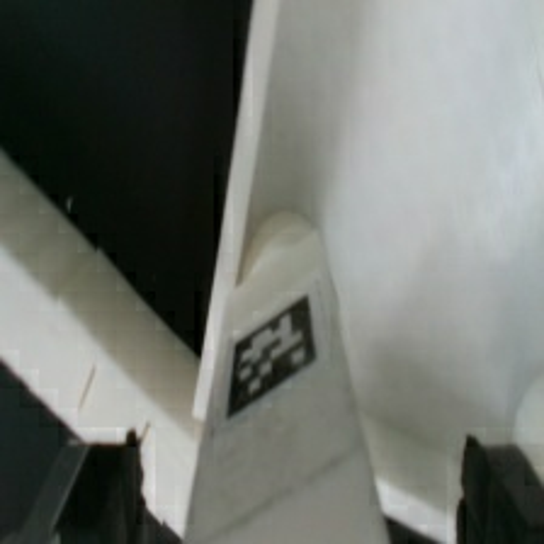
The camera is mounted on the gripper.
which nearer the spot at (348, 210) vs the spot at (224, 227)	the spot at (224, 227)
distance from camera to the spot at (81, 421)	4.8 in
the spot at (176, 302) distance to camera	5.8 in
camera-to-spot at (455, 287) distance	5.7 in
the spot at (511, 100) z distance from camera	5.2 in
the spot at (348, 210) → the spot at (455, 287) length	1.7 in
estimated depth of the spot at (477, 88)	5.1 in
